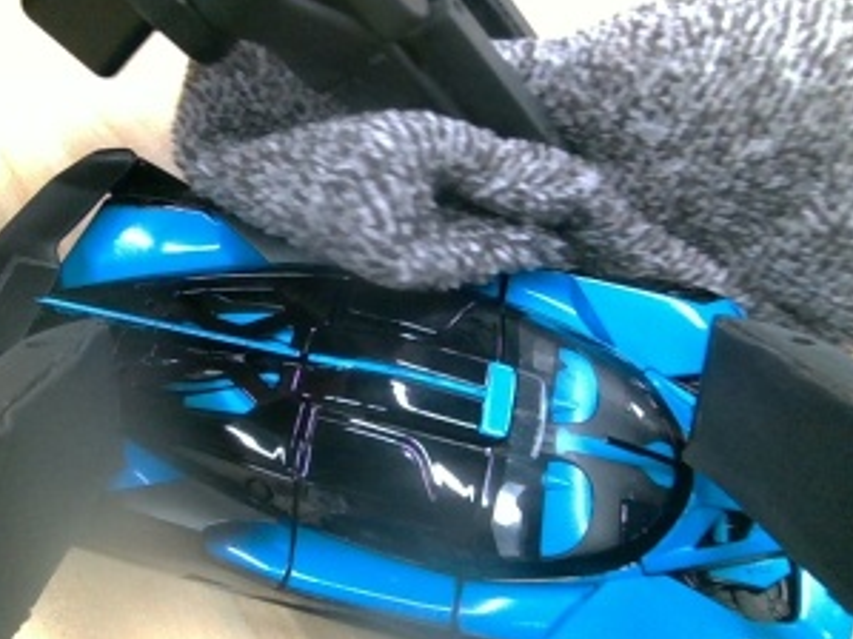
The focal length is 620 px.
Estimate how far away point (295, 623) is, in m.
0.105
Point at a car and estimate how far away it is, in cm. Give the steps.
Position in the image: (403, 449)
Edge pixels: (373, 611), (447, 291)
Span in the image = √((447 − 373)² + (611 − 291)²) = 328 px
Physical span ≈ 4.4 cm
Depth = focal length × physical span ÷ span in the image = 620 × 4.4 ÷ 328 = 8.3 cm
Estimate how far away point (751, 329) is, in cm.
7.5
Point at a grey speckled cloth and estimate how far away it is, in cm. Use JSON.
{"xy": [748, 178], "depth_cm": 9.8}
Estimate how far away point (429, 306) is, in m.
0.091
